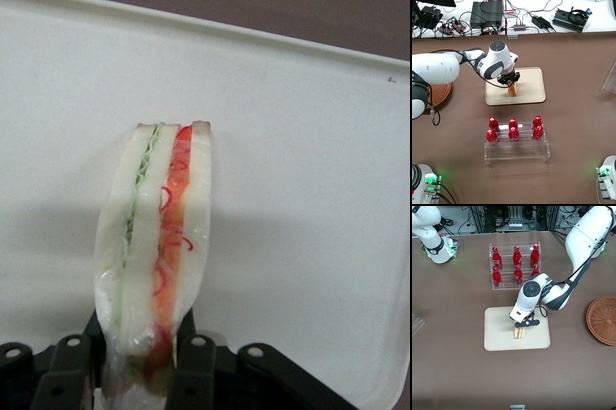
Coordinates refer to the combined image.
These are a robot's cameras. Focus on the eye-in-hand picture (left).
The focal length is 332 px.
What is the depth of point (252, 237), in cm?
22.9
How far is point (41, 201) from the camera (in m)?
0.206
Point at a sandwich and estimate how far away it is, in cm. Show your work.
Position in the image: (153, 247)
Opposite edges: (95, 259), (205, 268)
Size in the image = √((205 - 95)² + (268 - 259)²) = 110 px
Actual size ≈ 4.5 cm
Distance = focal length · actual size / size in the image = 332 · 4.5 / 110 = 13.6 cm
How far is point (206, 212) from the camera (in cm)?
14.1
